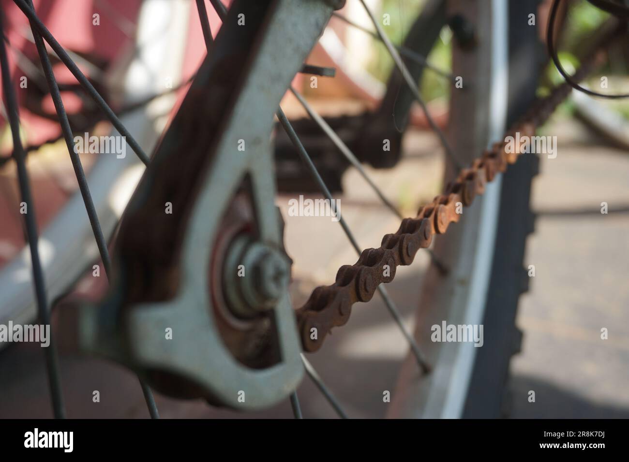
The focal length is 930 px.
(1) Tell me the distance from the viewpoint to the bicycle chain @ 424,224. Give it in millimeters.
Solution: 382 mm.
